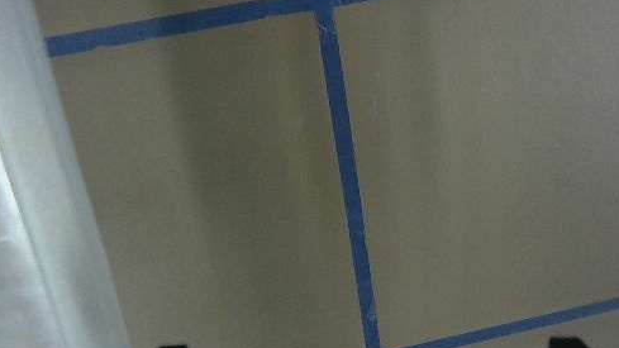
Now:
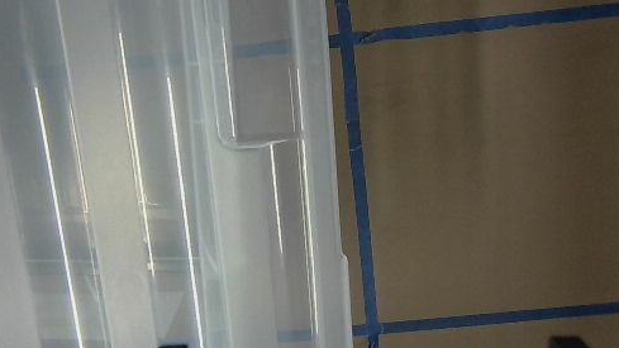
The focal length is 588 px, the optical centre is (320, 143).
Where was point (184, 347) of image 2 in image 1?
on the gripper
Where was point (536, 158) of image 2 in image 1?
[180, 219]
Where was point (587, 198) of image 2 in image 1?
[260, 258]
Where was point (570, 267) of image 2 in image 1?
[254, 340]
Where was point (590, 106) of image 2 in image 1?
[240, 146]
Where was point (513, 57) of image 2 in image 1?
[114, 90]
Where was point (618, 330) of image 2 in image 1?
out of view
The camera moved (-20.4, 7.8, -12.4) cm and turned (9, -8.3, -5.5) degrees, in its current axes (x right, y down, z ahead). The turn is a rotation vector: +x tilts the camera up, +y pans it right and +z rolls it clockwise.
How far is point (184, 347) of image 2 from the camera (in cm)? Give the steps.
Match in image 1: it moves with the camera, so can't triangulate
Depth by eye ≈ 14.7 cm
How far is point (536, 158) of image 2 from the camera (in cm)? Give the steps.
Match in image 1: (180, 219)
Lens distortion: small
With the camera's turn undone = (180, 219) rotated by (-9, 8.3, 5.5) degrees = (254, 303)
Parallax in x = 254 − 536 = -282 px
Pixels from centre = 254 − 320 = -66 px
Depth = (focal length × move right − pixels from centre × move ahead) / parallax = (588 × (-20.4) − (-66) × (-12.4)) / (-282) = (-11995.2 − 818.4) / (-282) = -12813.6 / (-282) = 45.4 cm
